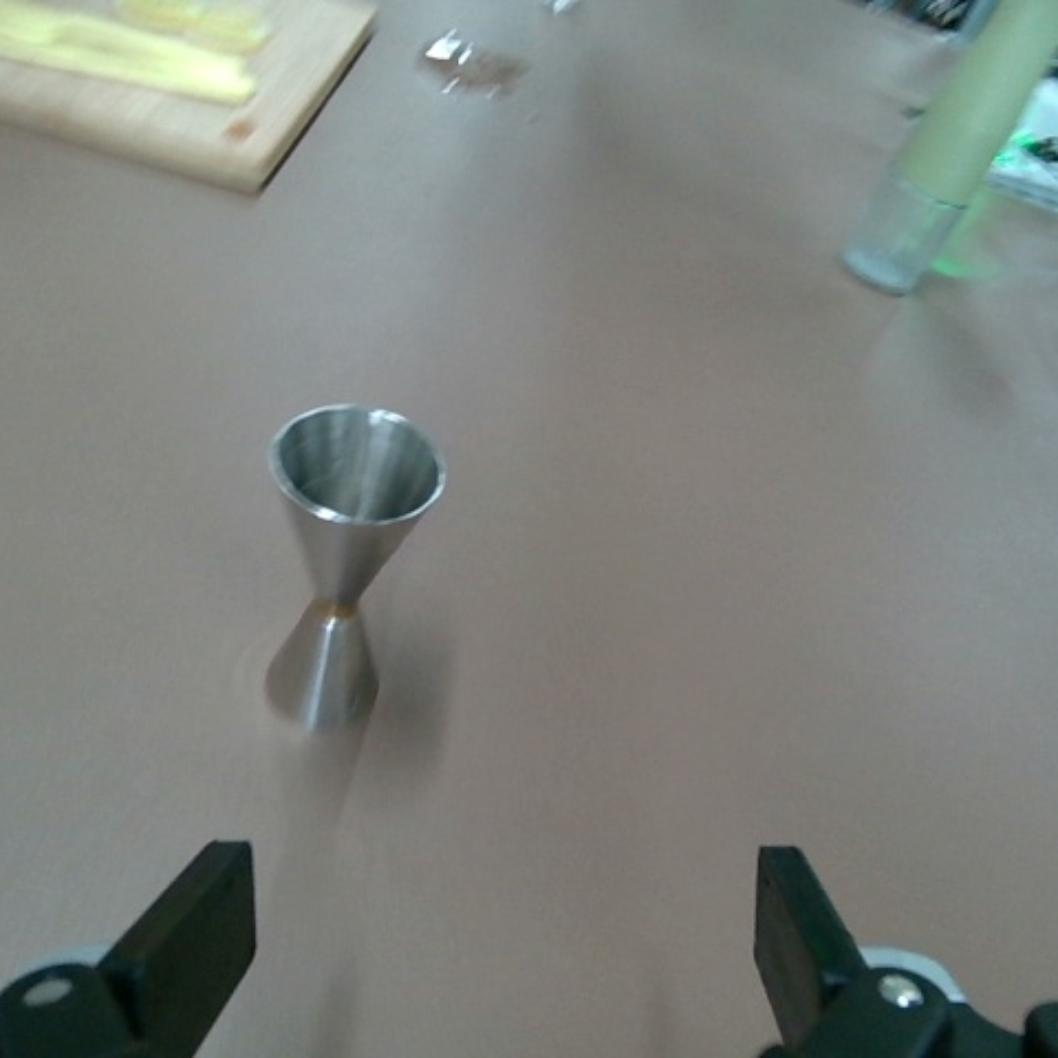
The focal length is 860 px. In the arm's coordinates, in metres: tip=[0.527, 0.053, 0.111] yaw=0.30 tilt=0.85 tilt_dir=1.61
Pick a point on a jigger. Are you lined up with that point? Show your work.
Jigger: at (358, 472)
Where the gripper would land if lowered vertically: (419, 1014)
Gap right in the image ≈ -0.045 m
Gap up in the image ≈ 0.126 m
Image right, in the arm's axes = (cos(yaw), sin(yaw)) = (cos(0.30), sin(0.30)) = (0.955, 0.296)
Image up, in the arm's axes = (-sin(yaw), cos(yaw)) = (-0.296, 0.955)
Move = gap right × image right + gap up × image up = -0.045 × (0.955, 0.296) + 0.126 × (-0.296, 0.955) = (-0.080, 0.107) m
New position = tip + move = (0.527, 0.053) + (-0.080, 0.107) = (0.447, 0.160) m
Distance to move = √((-0.080)² + 0.107²) = 0.134 m
Lined up (within 0.02 m)? 0.134 ≥ 0.02, so no
